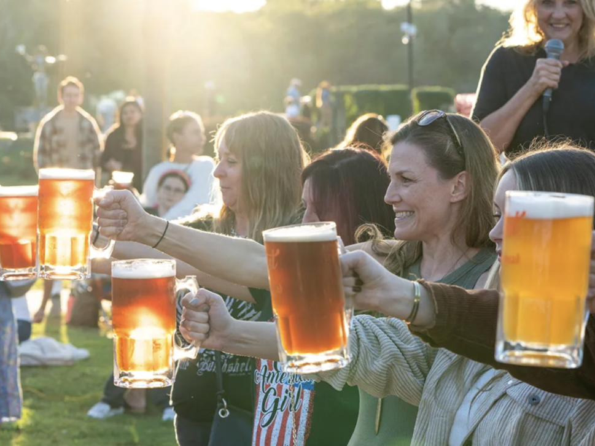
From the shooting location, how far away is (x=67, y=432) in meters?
6.69

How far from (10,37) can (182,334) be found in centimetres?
4825

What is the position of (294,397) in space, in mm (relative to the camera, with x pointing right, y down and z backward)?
(-10, 568, -3143)

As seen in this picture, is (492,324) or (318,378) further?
(318,378)

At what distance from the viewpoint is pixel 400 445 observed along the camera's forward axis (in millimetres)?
2700

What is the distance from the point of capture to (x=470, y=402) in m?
2.50

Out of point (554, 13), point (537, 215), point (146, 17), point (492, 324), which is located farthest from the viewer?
point (146, 17)

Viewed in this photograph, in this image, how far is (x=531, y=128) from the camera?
165 inches

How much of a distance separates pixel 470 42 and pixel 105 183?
172 ft

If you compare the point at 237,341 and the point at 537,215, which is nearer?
the point at 537,215

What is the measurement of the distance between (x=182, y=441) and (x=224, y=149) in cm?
118

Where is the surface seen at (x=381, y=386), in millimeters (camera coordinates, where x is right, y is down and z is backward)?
(221, 434, -2561)

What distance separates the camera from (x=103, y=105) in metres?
19.8

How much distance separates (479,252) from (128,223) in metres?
1.05

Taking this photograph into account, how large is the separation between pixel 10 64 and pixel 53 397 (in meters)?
44.9

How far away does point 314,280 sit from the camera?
1.76 metres

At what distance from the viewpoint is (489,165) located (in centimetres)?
299

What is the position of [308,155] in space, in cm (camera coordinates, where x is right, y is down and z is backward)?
(5, -29, -422)

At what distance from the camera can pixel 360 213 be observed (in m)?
3.53

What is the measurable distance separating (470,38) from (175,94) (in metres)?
21.9

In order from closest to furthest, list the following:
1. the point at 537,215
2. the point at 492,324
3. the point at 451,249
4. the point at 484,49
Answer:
the point at 537,215 < the point at 492,324 < the point at 451,249 < the point at 484,49

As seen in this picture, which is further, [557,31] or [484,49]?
[484,49]

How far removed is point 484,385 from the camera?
2.48 m
